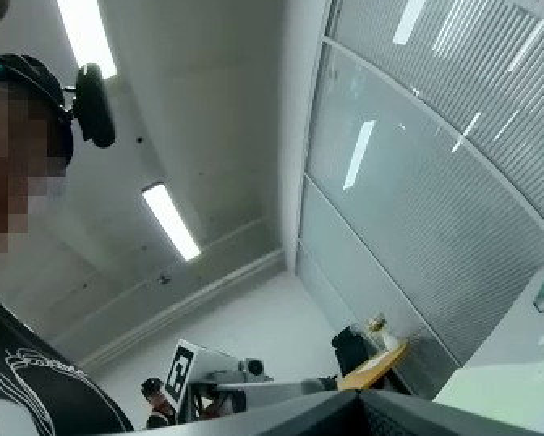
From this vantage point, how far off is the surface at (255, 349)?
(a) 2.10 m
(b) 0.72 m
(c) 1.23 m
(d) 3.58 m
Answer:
(d) 3.58 m
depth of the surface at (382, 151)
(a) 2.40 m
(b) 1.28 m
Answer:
(b) 1.28 m
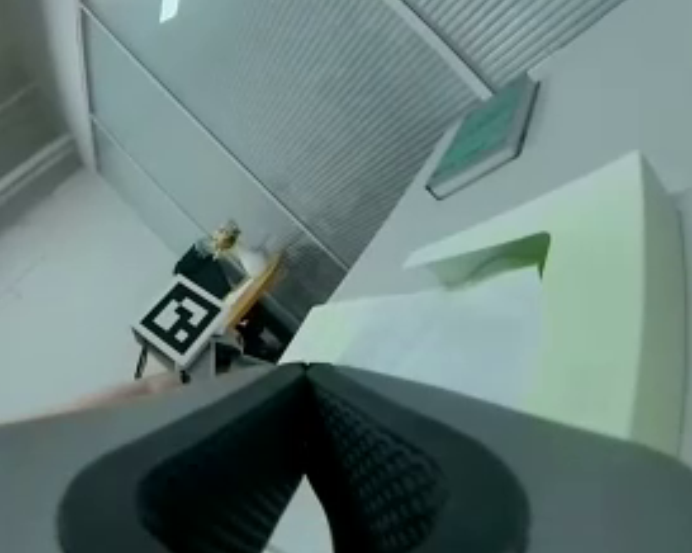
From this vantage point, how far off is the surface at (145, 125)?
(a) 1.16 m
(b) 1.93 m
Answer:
(b) 1.93 m
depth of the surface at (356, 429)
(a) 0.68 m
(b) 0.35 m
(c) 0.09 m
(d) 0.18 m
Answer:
(c) 0.09 m
